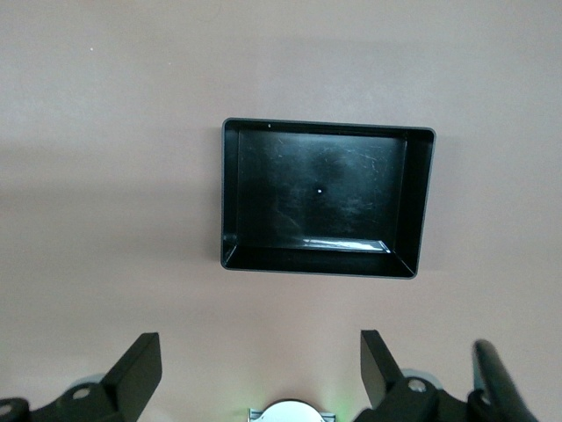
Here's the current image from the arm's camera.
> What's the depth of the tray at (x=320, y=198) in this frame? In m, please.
Roughly 0.627 metres.
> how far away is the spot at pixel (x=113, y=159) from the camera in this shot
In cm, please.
Roughly 62.9 centimetres.
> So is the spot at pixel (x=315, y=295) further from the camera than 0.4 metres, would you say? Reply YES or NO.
YES
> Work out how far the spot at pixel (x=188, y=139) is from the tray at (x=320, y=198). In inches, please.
Around 10.4 inches, point to point.
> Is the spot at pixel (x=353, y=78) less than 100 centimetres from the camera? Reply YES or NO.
YES
